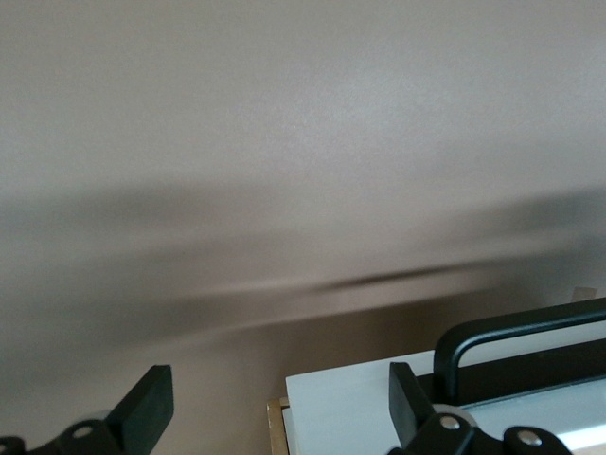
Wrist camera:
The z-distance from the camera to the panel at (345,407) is 23 cm.
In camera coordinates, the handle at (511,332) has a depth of 20 cm.
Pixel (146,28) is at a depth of 25 cm.
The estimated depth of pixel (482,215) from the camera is 34 cm.
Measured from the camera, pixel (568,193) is 35 cm away.
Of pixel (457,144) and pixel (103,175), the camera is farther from pixel (457,144).
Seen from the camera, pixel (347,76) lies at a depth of 29 cm.
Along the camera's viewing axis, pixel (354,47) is 28 cm out.
